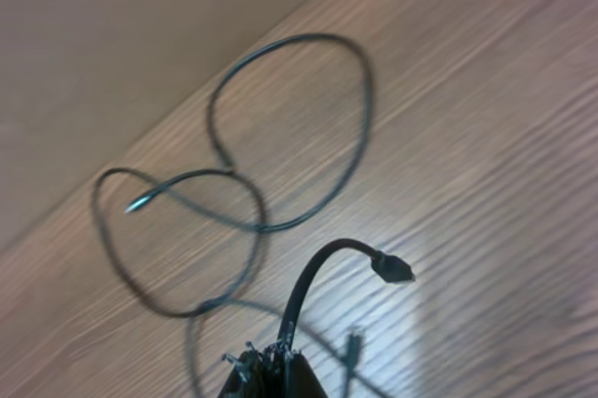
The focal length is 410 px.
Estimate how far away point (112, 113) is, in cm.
41.6
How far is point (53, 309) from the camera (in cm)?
43.3
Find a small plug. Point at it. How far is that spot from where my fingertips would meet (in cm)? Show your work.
Where the fingertips would meet: pixel (282, 373), depth: about 9.5 cm
Small plug: pixel (391, 268), depth: about 33.2 cm
Ahead = object depth - fingertip depth = 33.2 - 9.5 = 23.7 cm
Right of the fingertips: about 8.9 cm
Down from the fingertips: about 0.1 cm
Total distance = sqrt(ahead^2 + right^2 + down^2) = sqrt(23.7^2 + 8.9^2 + 0.1^2) = 25.3 cm
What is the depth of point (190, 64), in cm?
41.8
